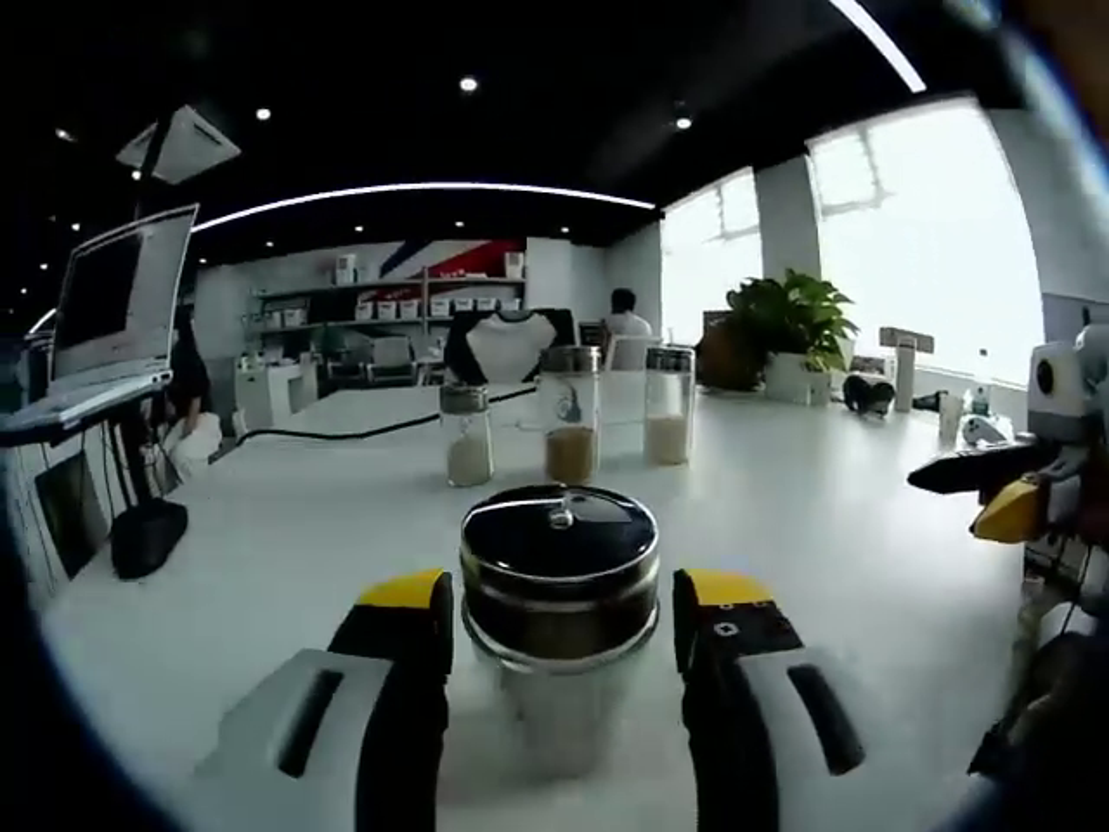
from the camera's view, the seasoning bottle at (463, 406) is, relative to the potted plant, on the left.
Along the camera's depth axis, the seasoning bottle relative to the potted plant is closer.
